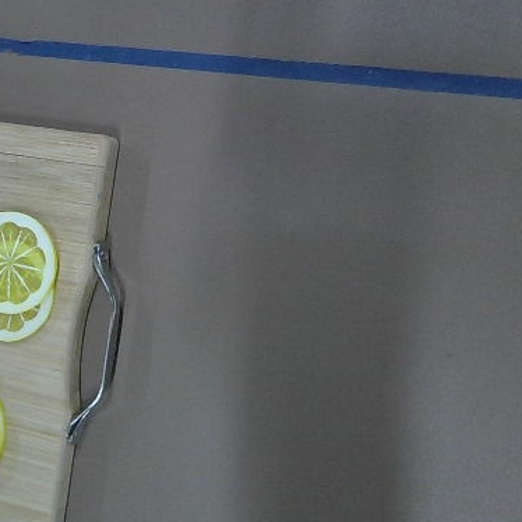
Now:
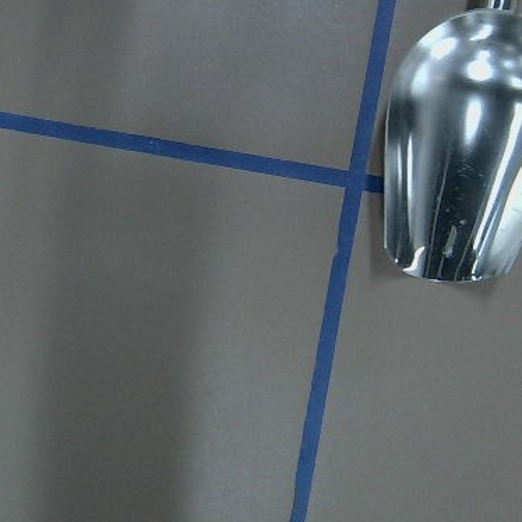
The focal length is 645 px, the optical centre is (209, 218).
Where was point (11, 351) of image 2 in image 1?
[224, 307]
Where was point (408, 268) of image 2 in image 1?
out of view
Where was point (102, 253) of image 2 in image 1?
[318, 200]
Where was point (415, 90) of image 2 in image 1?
out of view
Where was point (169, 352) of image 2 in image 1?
[400, 309]
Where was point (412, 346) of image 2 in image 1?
out of view
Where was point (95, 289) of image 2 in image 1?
[312, 240]
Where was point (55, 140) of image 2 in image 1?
[261, 79]
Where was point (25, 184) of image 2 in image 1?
[232, 130]
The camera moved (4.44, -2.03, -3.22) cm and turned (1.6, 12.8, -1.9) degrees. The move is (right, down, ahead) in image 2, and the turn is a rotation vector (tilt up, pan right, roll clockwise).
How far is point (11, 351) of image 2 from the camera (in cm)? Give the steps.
Match in image 1: (224, 307)
Lens distortion: small
Corrected for the turn = (224, 307) rotated by (-1.6, -12.8, 1.9) degrees = (75, 326)
Disparity in x = 75 - 11 = 64 px
Pixels from centre = 75 - 209 = -134 px
Depth = (focal length × move right - pixels from centre × move ahead) / disparity = (645 × 4.44 - (-134) × (-3.22)) / 64 = (2863.8 - 431.48) / 64 = 2432.32 / 64 = 38.0 cm
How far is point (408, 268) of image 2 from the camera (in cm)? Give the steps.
Match in image 1: out of view, so can't triangulate
Estimated depth ≈ 36.2 cm
